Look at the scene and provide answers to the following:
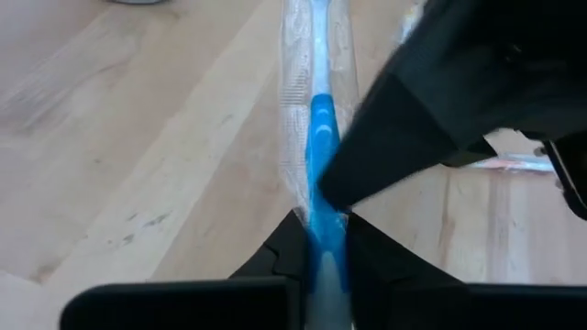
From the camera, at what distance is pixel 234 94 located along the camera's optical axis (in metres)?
0.24

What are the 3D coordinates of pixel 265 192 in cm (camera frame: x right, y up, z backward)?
(-2.2, -1.7, -21.7)

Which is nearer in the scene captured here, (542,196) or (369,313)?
(369,313)

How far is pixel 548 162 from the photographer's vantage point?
12.90 inches

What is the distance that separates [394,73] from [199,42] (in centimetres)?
22.3

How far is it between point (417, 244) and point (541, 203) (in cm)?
16.7

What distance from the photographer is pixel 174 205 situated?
0.19 meters

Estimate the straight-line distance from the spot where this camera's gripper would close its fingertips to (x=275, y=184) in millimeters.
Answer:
115

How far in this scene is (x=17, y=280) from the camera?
15.5 cm

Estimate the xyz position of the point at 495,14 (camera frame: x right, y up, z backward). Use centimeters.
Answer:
(4.9, 3.8, -7.3)

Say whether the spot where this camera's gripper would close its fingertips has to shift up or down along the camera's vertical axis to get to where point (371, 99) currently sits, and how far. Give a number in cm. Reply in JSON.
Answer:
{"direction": "up", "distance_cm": 3.8}

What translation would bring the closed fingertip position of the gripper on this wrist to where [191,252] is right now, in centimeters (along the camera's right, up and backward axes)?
(-7.6, -3.4, -7.6)

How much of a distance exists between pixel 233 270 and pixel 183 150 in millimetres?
90

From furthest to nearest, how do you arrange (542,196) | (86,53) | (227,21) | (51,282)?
1. (542,196)
2. (227,21)
3. (86,53)
4. (51,282)

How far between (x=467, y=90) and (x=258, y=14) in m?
0.26

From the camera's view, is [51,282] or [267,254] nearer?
[267,254]

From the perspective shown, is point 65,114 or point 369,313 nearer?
point 369,313

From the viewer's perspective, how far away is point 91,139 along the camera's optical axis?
0.640 feet

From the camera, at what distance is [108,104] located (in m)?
0.21

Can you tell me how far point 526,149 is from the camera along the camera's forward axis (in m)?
0.33

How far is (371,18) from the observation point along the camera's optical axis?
341 mm

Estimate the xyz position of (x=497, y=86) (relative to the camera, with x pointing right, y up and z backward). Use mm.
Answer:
(51, 20, -74)

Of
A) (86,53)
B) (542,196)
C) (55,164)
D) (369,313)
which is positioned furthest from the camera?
(542,196)

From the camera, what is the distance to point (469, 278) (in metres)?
0.24

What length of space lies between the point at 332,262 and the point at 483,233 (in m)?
0.23

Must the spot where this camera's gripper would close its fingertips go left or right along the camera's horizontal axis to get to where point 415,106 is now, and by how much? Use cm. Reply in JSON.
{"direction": "right", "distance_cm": 2.1}

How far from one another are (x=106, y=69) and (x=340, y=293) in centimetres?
23.1
